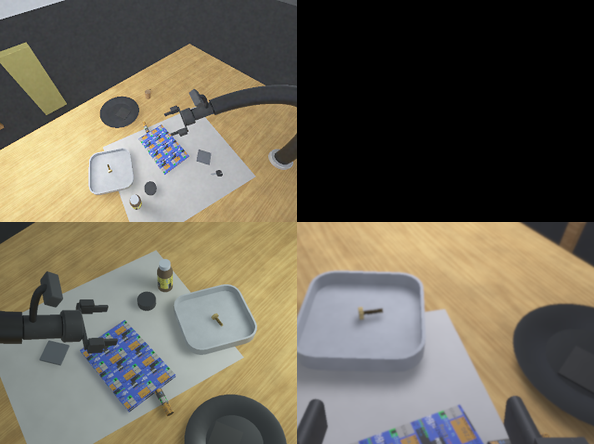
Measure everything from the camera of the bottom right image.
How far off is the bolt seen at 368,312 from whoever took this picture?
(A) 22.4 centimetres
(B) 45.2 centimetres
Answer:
B
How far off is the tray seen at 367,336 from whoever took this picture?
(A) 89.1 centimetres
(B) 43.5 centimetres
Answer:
B
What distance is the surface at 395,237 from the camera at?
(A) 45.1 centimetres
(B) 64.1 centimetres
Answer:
B
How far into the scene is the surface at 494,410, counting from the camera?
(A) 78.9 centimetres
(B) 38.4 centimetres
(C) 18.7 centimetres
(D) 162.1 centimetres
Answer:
B
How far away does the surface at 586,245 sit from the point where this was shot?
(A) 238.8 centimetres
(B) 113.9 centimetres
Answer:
A
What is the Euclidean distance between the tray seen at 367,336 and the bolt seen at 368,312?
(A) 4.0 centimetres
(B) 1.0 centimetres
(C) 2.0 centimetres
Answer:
A
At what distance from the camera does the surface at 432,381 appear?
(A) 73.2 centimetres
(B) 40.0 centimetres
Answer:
B
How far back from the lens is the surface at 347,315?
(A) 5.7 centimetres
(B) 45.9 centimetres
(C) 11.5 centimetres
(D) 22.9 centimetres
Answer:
B
